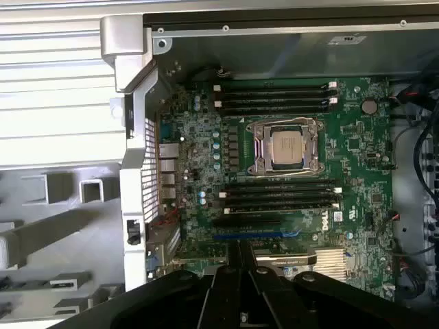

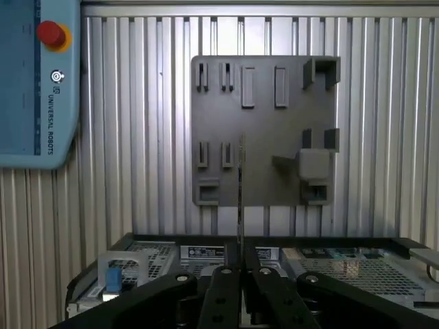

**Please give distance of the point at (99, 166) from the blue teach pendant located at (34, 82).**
Approx. 14.0 centimeters.

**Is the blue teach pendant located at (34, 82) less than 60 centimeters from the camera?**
Yes.

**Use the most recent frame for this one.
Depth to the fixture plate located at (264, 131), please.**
Approx. 39.0 centimeters.

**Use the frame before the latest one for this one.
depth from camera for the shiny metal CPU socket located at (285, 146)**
Approx. 35.1 centimeters.

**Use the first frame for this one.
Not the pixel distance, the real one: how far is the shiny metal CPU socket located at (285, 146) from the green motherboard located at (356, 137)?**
Approx. 9.9 centimeters.

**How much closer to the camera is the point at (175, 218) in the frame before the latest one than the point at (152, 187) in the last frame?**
5.5 centimeters.

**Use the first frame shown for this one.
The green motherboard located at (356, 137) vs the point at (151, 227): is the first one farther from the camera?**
Yes.

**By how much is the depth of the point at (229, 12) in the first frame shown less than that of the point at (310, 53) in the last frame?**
17.6 centimeters.

